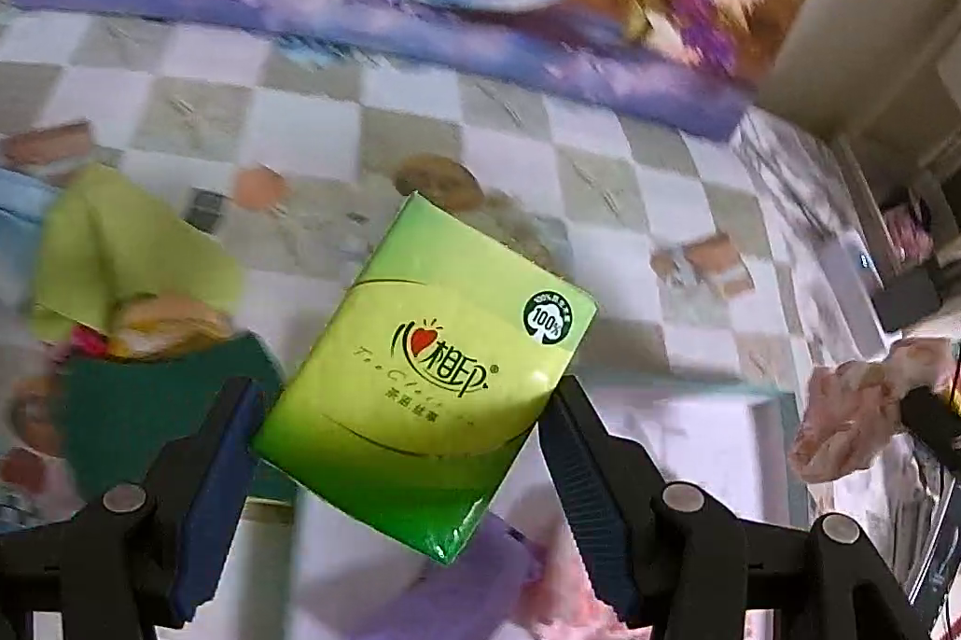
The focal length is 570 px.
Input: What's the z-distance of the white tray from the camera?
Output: In camera coordinates, the white tray has a depth of 30.2 cm.
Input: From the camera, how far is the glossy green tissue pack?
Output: The glossy green tissue pack has a depth from the camera of 10.9 cm.
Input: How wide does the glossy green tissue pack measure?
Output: The estimated width of the glossy green tissue pack is 4.6 cm.
